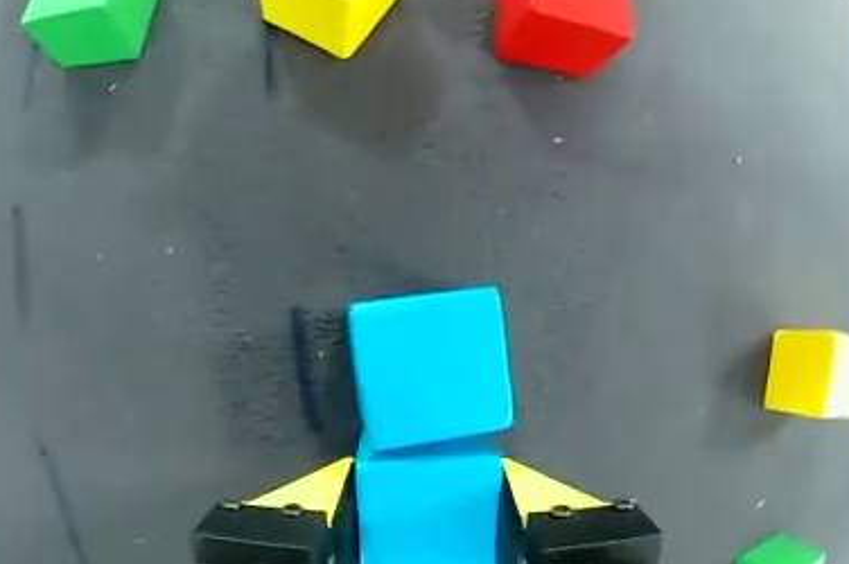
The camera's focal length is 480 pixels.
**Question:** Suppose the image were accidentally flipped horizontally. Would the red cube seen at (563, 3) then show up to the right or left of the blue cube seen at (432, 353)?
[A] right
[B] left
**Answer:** B

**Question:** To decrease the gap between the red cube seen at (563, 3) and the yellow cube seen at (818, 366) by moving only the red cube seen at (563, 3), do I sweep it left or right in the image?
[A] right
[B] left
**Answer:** A

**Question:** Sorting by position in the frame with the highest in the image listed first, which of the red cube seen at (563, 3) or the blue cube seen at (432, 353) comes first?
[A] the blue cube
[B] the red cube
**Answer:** B

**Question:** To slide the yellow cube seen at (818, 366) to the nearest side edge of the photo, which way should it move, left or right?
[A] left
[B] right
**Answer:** B

